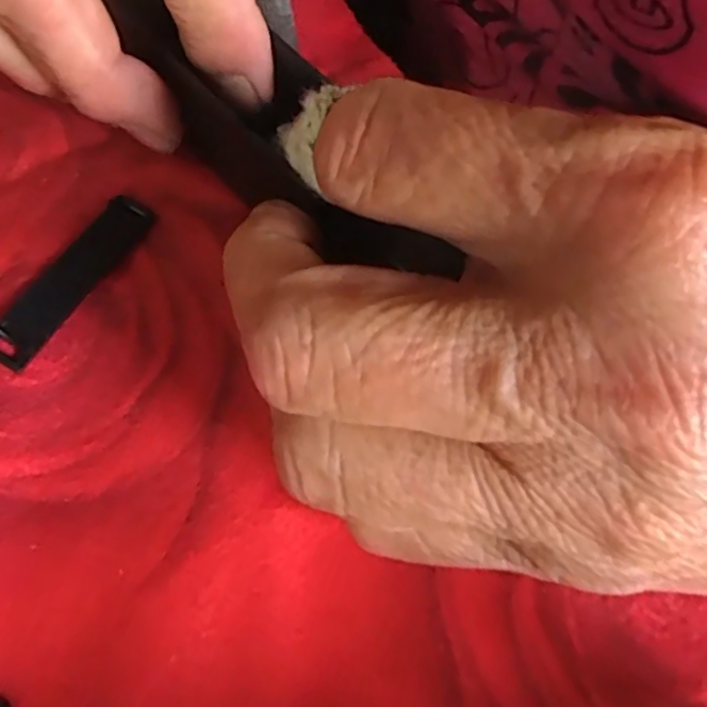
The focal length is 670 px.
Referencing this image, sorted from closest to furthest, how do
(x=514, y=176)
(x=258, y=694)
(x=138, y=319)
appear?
(x=514, y=176) < (x=258, y=694) < (x=138, y=319)

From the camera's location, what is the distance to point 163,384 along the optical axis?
0.14 m

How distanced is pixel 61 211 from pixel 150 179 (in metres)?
0.02

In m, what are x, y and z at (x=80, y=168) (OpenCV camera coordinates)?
(-0.067, -0.046, 0.153)

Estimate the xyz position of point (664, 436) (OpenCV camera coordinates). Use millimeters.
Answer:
(35, 8, 83)

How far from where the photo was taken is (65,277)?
14.1 cm

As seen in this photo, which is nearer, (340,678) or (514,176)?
(514,176)

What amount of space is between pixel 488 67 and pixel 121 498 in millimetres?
156

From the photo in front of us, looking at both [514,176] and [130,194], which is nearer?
[514,176]

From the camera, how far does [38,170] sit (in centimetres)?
15.4

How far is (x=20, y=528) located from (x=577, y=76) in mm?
161

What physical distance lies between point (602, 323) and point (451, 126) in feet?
0.11

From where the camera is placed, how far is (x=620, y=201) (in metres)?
0.08

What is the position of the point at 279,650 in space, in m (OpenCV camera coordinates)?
(-0.013, 0.047, 0.122)

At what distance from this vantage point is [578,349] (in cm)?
8.6

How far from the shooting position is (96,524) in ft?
0.42

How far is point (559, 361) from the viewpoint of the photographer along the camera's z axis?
8.7 centimetres

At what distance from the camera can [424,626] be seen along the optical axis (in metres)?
0.12

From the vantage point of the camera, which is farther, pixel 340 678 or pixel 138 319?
pixel 138 319

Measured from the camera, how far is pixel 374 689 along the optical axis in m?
0.12

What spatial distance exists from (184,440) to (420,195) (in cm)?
7.0

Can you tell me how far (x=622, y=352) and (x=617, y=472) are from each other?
0.054ft

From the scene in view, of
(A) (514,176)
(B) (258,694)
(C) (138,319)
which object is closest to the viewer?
(A) (514,176)
